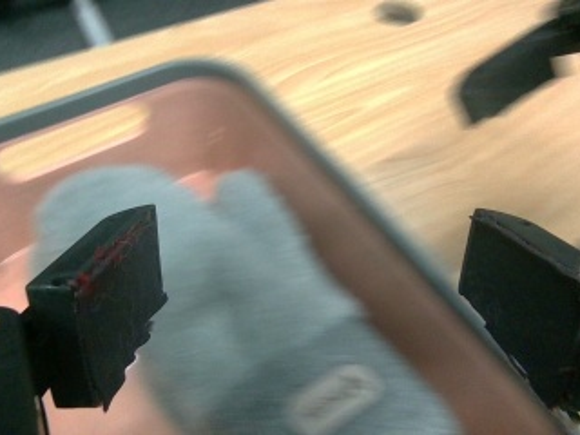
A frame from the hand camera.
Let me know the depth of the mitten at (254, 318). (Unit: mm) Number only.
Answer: 176
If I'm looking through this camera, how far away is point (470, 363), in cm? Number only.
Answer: 15.9
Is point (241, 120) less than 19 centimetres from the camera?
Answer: no
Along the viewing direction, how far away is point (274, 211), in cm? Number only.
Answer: 21.4
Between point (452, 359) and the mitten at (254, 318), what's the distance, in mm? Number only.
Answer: 85
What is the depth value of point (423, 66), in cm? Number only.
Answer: 39.0
